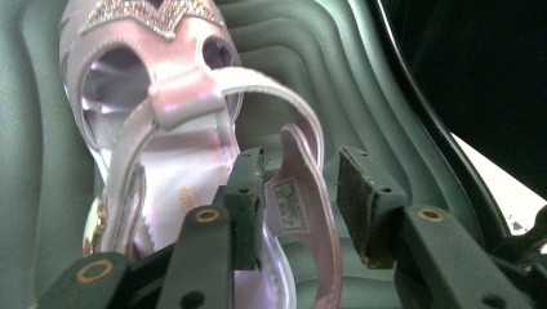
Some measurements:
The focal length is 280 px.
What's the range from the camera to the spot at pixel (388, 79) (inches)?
7.7 in
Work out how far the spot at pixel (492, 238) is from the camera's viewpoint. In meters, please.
0.162 m
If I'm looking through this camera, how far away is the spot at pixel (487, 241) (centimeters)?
16.4 cm
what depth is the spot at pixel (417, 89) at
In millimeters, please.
189 mm
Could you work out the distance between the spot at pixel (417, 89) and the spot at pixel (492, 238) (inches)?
4.0 in
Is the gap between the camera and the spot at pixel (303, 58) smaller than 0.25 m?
yes
